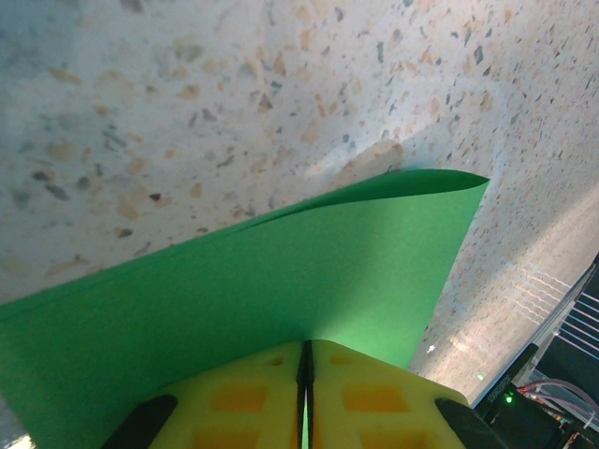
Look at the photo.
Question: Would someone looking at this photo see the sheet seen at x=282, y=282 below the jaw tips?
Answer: No.

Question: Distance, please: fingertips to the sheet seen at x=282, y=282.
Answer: 0.031 m.

